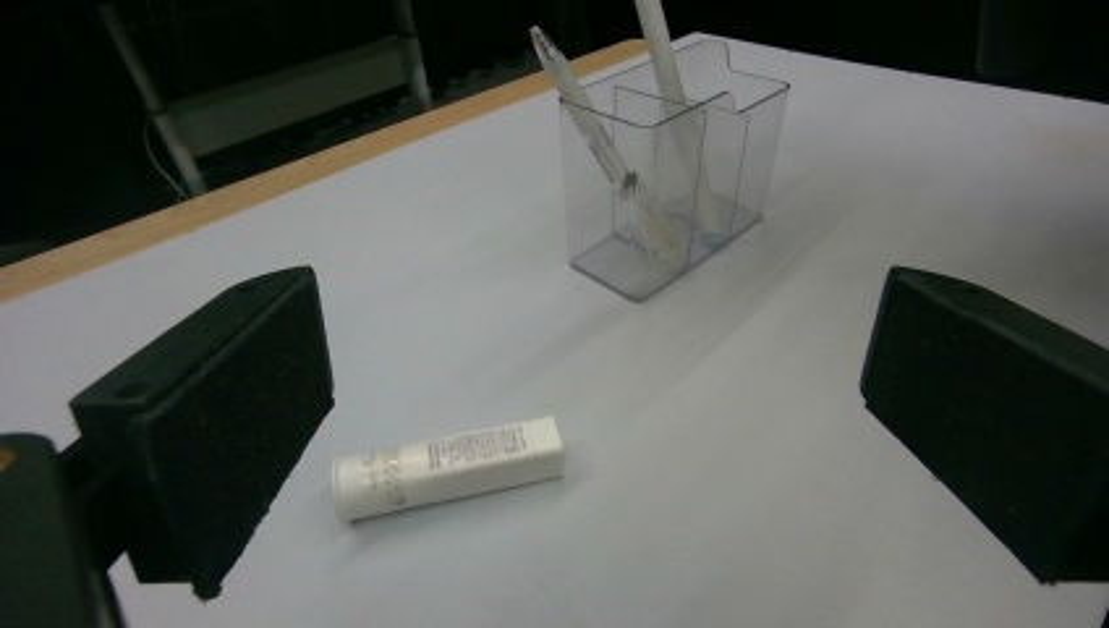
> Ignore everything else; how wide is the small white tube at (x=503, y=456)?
about 0.9 inches
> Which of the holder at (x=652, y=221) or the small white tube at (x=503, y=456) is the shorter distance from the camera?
the small white tube
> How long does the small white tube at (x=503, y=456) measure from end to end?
about 3.4 inches
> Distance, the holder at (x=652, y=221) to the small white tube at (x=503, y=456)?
about 5.5 inches
